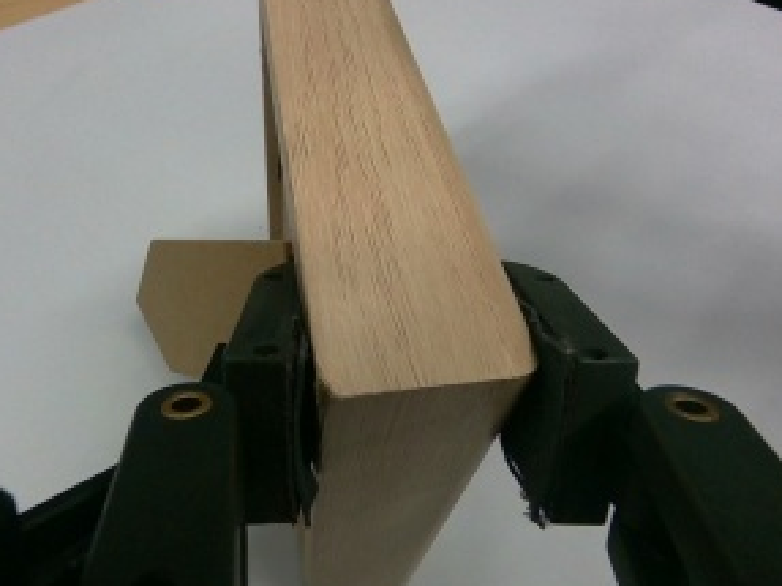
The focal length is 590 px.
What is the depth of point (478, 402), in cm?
7.8
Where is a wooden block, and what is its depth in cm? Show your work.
Location: (423, 352)
Opposite edges: (304, 288), (502, 273)
Span in the image = sqrt((502 - 304)**2 + (288 - 273)**2) = 199 px
Actual span ~ 2.8 cm
Distance = focal length * actual span / span in the image = 590 * 2.8 / 199 = 8.3 cm
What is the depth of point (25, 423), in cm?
19.0
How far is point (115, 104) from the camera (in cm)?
29.7
